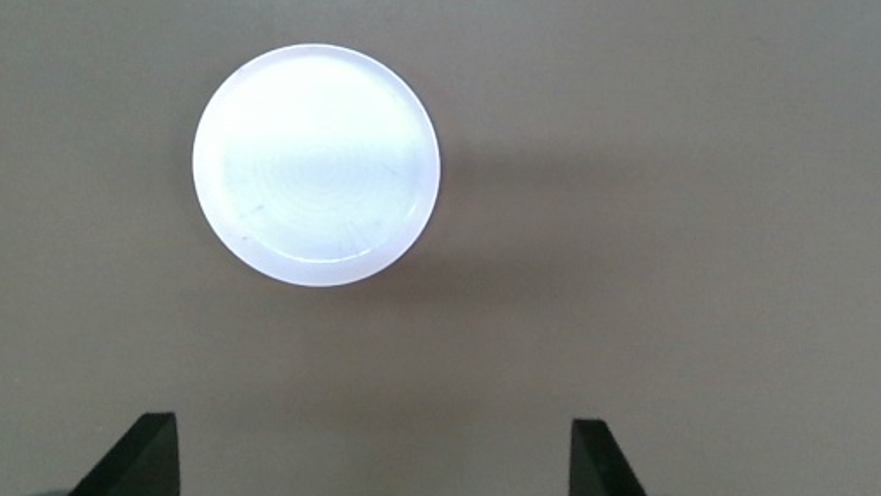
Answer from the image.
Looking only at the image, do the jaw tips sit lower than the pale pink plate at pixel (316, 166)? Yes.
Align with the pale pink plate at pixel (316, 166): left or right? I'm going with left.
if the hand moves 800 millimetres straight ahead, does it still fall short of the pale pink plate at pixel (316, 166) no
